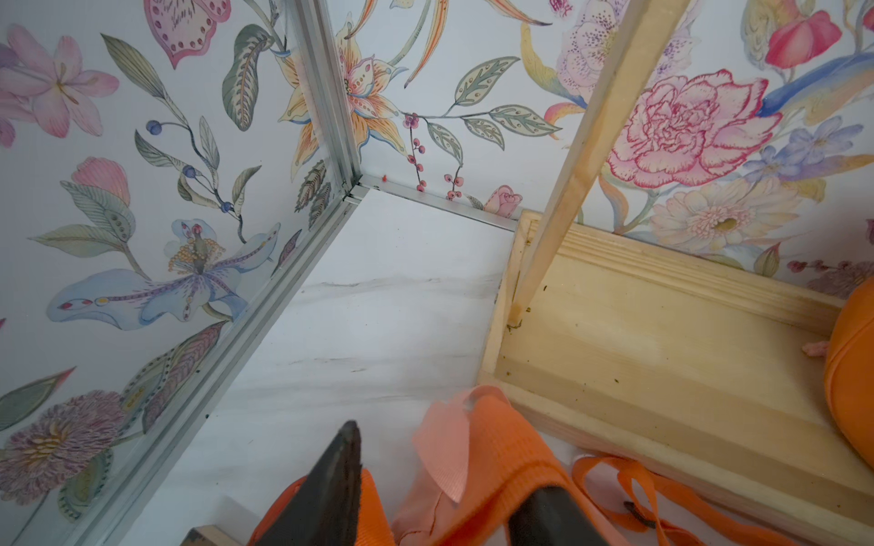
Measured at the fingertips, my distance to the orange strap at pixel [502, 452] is 0.029 m.
